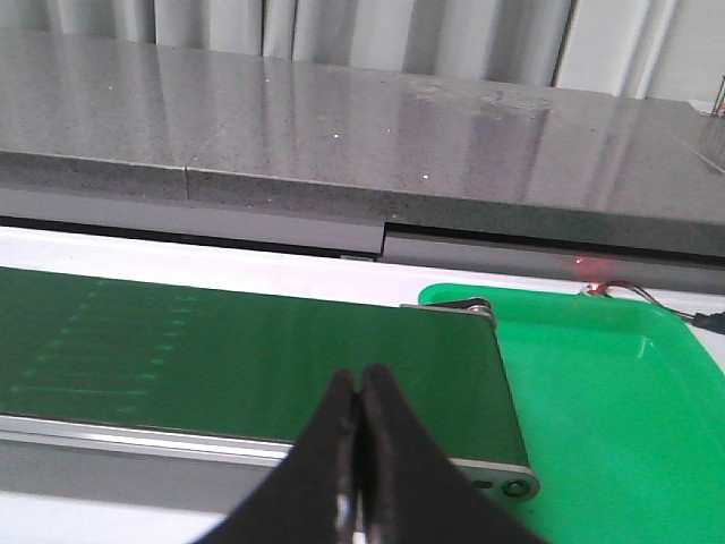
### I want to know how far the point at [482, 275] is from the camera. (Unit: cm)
Approx. 64.9 cm.

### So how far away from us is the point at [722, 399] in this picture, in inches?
Approx. 18.2 in.

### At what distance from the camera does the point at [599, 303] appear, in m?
Approx. 0.563 m.

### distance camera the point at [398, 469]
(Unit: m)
Approx. 0.075 m.

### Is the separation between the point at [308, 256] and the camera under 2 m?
Yes.

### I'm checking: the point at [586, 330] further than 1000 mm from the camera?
No.

